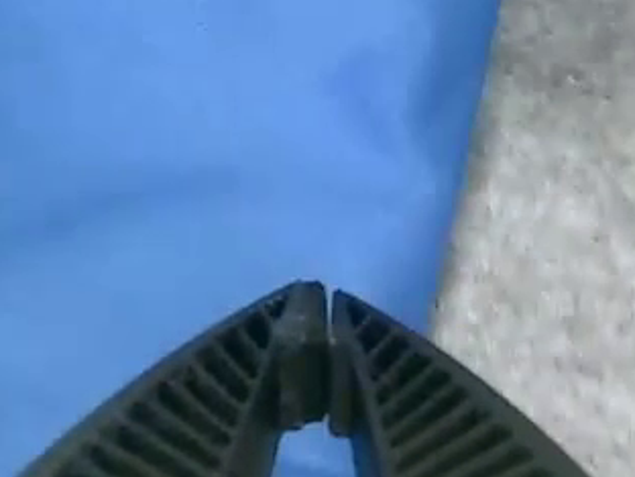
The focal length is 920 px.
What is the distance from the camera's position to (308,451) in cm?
19.0

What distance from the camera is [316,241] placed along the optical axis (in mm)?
179

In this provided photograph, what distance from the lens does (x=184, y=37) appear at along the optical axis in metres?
0.171

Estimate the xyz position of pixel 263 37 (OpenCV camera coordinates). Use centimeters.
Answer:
(-1.0, -3.7, 16.8)

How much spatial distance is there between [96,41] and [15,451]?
0.287ft

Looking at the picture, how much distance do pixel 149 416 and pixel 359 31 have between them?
8.7 centimetres

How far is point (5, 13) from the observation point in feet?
0.571

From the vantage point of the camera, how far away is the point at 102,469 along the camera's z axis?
0.096 m

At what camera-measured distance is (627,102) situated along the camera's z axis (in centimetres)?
16.4

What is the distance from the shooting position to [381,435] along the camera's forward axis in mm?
99

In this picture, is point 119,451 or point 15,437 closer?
point 119,451

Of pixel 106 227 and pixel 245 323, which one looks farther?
pixel 106 227

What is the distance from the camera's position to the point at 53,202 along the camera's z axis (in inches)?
7.26

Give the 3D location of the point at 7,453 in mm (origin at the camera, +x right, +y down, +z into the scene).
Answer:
(-64, 44, 201)

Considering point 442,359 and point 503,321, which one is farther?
point 503,321

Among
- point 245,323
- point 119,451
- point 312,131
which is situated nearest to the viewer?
point 119,451

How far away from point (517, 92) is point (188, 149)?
2.50 inches

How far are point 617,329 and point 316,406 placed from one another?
0.080 m

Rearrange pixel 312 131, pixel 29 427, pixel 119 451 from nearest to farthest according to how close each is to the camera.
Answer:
pixel 119 451
pixel 312 131
pixel 29 427

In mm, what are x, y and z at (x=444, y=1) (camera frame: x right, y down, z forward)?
(23, -42, 160)

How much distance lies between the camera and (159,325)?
188 mm

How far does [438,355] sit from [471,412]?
0.038ft
